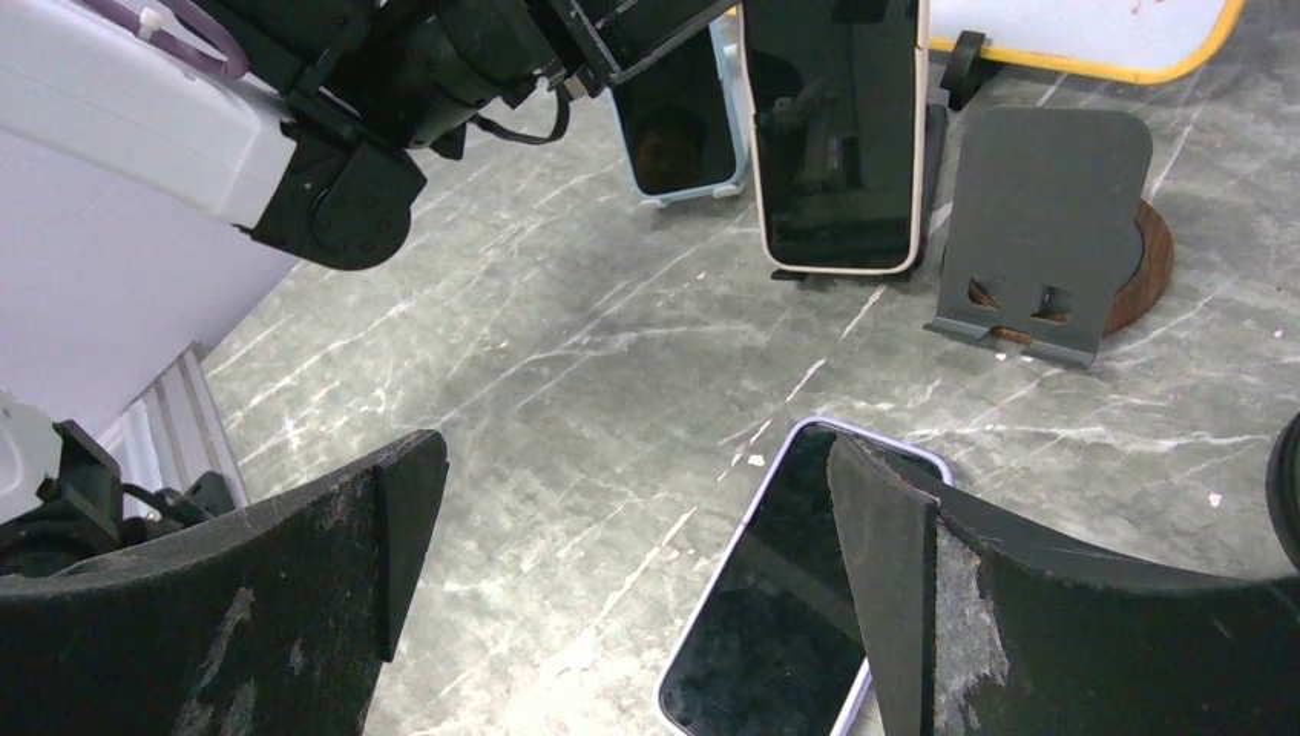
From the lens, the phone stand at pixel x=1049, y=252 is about 272 mm away.
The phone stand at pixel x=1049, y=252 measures 96 mm across.
